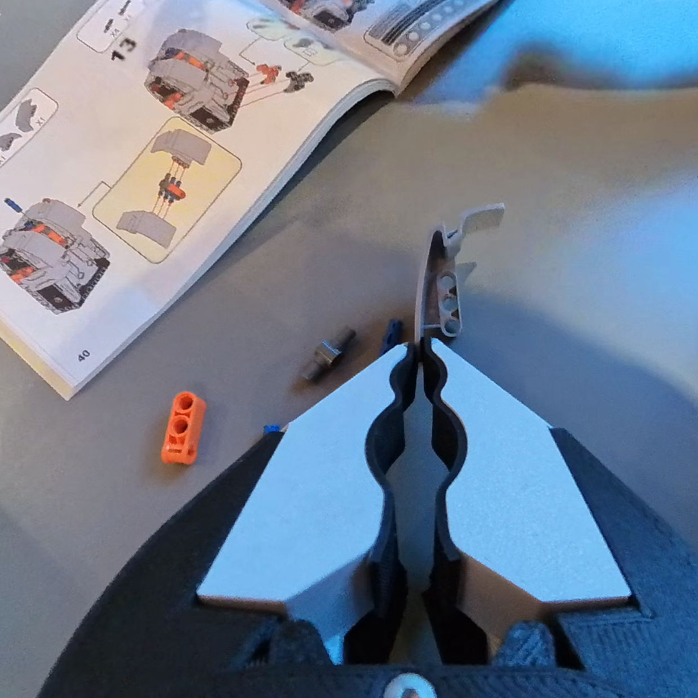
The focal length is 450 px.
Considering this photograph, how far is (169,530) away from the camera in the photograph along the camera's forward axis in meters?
0.078

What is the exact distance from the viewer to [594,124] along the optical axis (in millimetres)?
191

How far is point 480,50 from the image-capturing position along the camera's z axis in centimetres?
21.7

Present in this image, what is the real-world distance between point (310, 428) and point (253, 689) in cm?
5.2

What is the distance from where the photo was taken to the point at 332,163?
0.202 m

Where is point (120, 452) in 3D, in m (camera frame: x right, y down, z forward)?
(-0.074, 0.037, 0.165)

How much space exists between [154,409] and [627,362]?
16.7cm

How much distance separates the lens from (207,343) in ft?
0.581

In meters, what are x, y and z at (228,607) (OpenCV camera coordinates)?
(-0.017, 0.037, 0.065)

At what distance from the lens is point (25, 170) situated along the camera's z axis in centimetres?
21.8

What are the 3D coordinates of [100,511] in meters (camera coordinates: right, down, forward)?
(-0.078, 0.054, 0.158)

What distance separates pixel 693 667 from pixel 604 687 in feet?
0.046

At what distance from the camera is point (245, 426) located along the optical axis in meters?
0.162

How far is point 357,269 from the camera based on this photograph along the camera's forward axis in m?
0.180

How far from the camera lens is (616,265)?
0.535 ft
